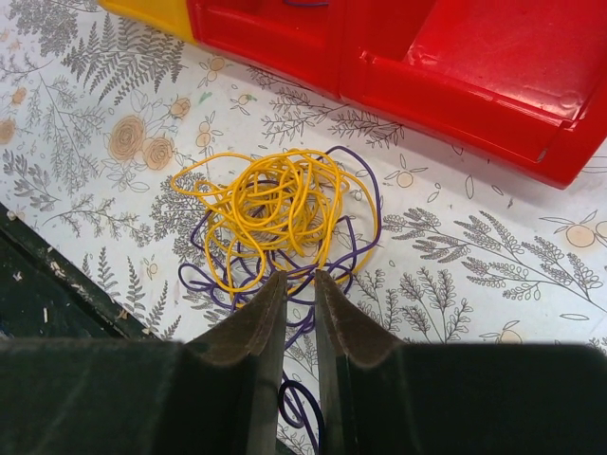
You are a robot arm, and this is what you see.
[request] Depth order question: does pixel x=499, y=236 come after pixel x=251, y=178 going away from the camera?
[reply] No.
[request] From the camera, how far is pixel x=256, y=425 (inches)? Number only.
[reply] 2.5
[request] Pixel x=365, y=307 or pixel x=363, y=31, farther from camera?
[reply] pixel x=365, y=307
